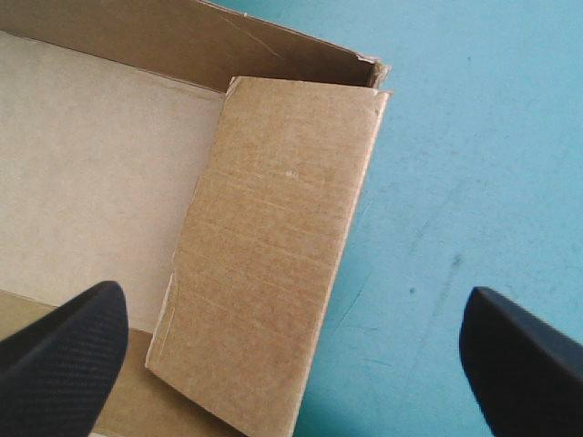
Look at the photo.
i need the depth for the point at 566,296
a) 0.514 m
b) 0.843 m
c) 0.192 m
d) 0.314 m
d
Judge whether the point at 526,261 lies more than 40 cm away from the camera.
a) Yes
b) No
b
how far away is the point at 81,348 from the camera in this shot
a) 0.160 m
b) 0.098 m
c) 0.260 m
b
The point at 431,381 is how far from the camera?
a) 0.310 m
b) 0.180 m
a
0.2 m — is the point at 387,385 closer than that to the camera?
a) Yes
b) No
b
